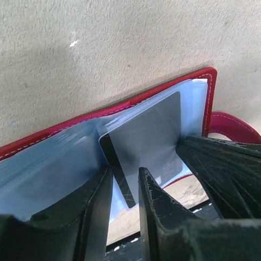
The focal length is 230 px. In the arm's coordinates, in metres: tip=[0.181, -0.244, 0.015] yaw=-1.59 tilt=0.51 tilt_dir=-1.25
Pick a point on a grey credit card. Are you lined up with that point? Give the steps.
Grey credit card: pixel (148, 136)
Going straight down, the gripper lands at: (123, 169)
Error right in the image: about 0.019 m
Error up in the image: about 0.017 m
Image right, in the arm's axes = (cos(yaw), sin(yaw)) = (cos(-1.59), sin(-1.59)) = (-0.019, -1.000)
Image up, in the arm's axes = (-sin(yaw), cos(yaw)) = (1.000, -0.019)
Move = error right * image right + error up * image up = 0.019 * (-0.019, -1.000) + 0.017 * (1.000, -0.019) = (0.017, -0.019) m
New position = tip + move = (0.181, -0.244) + (0.017, -0.019) = (0.198, -0.263) m
Length of the move = sqrt(0.017^2 + (-0.019)^2) = 0.025 m
Lined up (within 0.02 m)? 0.025 >= 0.02, so no
